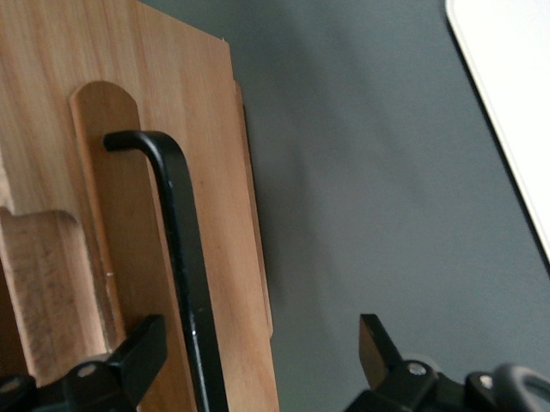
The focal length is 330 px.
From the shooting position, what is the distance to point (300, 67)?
0.369 metres

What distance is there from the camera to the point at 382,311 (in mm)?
380

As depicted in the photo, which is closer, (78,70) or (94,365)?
(94,365)

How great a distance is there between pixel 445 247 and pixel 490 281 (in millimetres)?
52

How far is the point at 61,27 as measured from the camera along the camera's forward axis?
135 mm

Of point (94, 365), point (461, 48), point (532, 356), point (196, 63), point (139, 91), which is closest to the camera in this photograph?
point (94, 365)

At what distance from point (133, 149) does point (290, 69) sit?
0.270 meters

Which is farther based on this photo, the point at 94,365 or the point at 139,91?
the point at 139,91

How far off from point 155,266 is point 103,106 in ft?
0.245

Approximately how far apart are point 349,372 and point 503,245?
0.235m

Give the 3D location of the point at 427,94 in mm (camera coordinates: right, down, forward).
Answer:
(145, -109, 320)

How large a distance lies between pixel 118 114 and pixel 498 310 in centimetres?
37.2

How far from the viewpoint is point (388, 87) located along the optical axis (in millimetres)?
334

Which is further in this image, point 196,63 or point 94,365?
point 196,63

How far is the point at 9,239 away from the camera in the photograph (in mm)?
116

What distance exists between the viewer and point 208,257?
0.205m

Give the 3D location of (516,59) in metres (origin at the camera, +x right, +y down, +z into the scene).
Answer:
(0.207, -0.128, 0.285)

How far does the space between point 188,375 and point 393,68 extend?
320mm

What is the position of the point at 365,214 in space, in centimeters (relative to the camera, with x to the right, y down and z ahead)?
(9.6, 0.9, 36.8)

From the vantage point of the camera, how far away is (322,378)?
43.3 cm

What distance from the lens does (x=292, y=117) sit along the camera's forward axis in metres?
0.384

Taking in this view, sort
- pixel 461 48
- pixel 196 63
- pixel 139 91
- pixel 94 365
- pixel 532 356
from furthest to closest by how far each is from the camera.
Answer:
pixel 532 356
pixel 461 48
pixel 196 63
pixel 139 91
pixel 94 365

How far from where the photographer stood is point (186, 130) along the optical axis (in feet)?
0.665
